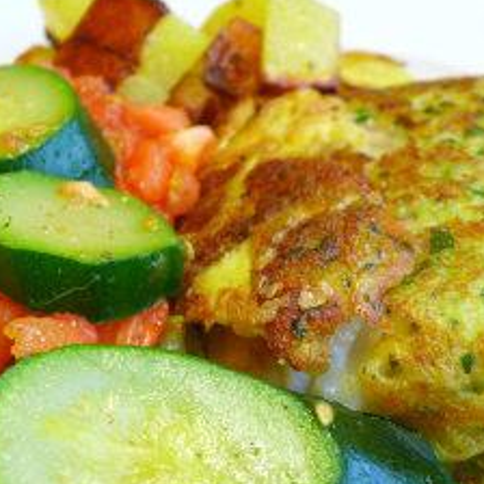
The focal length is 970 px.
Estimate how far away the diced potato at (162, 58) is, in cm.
27.6
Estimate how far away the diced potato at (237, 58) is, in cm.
26.8
